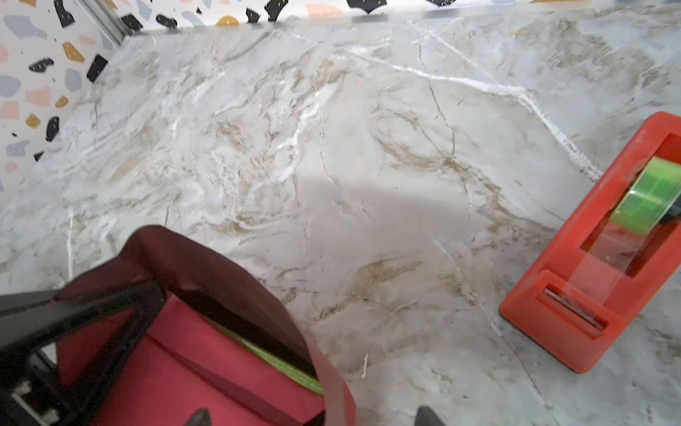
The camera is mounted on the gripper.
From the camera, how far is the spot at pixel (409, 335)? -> 27.0 cm
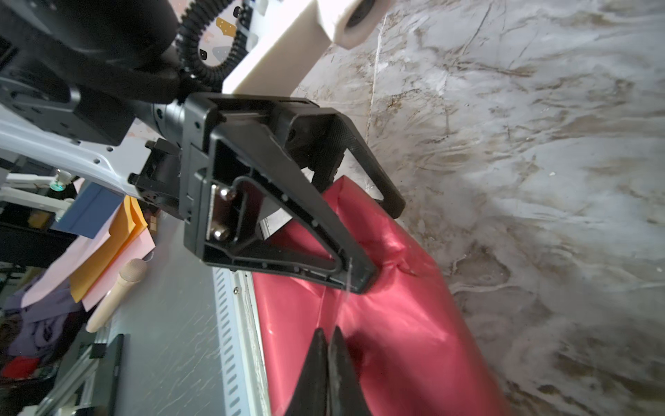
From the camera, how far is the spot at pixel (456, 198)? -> 21.4 cm
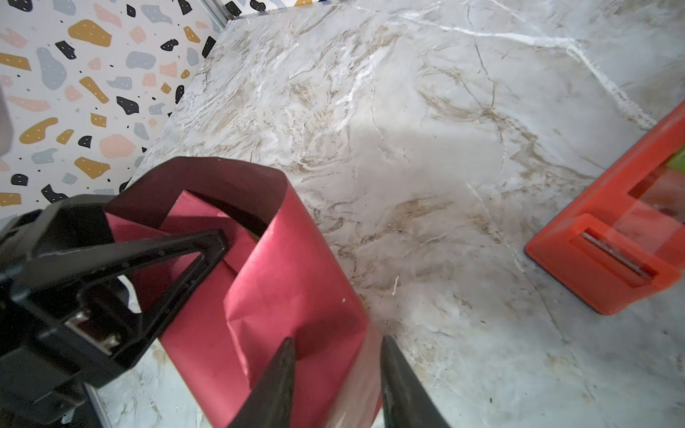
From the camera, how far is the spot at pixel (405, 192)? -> 25.9 cm
